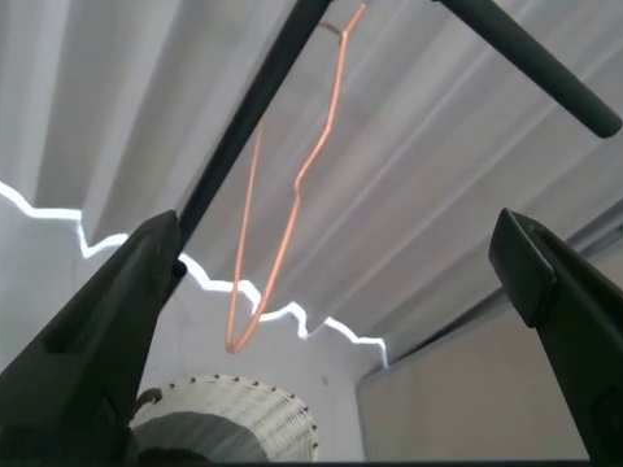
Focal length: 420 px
The distance between the lens and the spot at pixel 383,319 is 1.546 metres.
The distance between the lens and the spot at pixel 177,191 is 1.142 metres.
Judging by eye, the spot at pixel 504,379 is 1.101 metres from the camera.
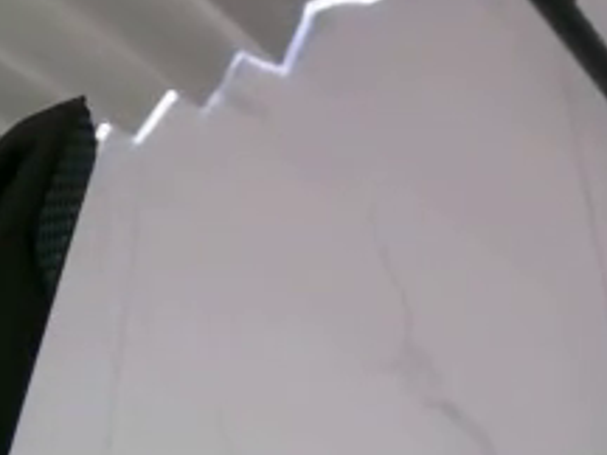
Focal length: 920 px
The distance between the lens and the spot at pixel 122,136 is 1.718 metres.
The distance between the lens and the spot at pixel 220,391 is 1.335 metres.
Judging by eye, the spot at pixel 574,175 is 1.106 metres from the camera.
